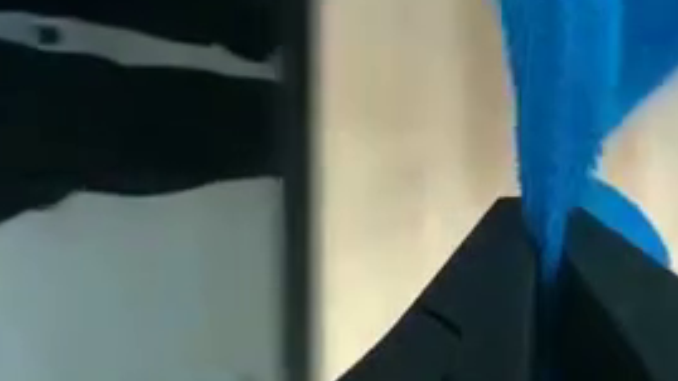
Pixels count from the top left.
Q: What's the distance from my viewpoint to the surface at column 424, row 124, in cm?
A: I'd estimate 33.2 centimeters.
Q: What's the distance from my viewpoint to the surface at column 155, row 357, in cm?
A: I'd estimate 150.9 centimeters.
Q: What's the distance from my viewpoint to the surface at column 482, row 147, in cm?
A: I'd estimate 31.8 centimeters.
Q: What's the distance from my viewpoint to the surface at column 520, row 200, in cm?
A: I'd estimate 10.1 centimeters.
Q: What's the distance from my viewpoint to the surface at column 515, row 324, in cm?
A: I'd estimate 7.1 centimeters.
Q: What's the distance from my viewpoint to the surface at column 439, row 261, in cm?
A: I'd estimate 33.0 centimeters.
